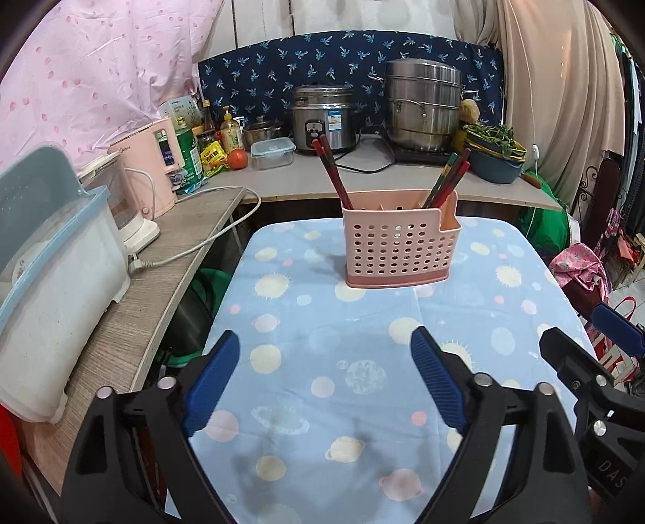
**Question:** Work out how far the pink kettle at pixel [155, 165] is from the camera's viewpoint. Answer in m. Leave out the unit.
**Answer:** 0.497

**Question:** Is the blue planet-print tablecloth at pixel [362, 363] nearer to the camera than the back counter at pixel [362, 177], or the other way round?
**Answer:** blue planet-print tablecloth

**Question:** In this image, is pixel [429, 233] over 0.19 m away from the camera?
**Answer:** Yes.

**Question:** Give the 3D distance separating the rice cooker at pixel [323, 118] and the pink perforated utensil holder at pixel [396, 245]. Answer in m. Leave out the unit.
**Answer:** 0.613

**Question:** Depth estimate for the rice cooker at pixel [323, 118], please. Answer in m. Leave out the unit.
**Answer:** 0.742

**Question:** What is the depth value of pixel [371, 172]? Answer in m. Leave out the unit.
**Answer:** 0.701

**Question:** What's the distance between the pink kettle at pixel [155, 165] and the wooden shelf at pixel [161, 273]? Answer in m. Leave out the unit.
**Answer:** 0.331

